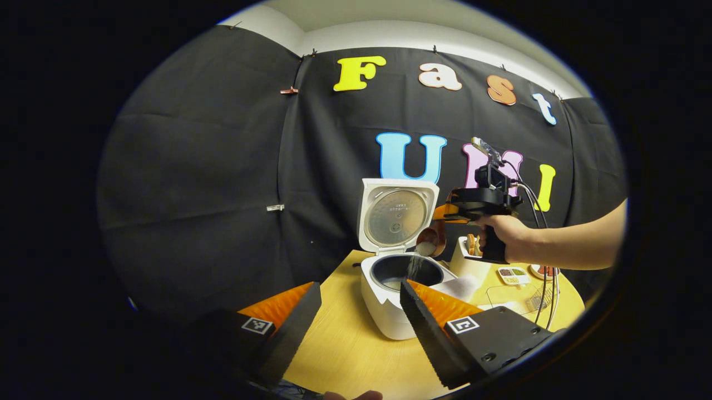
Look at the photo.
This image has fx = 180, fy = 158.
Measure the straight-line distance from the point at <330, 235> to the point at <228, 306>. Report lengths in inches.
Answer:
28.2
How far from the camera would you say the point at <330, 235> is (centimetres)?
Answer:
92.4
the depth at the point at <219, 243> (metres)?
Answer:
0.559
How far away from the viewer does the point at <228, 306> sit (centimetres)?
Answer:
54.0
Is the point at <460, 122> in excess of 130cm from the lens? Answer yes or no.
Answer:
no
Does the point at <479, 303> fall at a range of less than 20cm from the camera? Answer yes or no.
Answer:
no
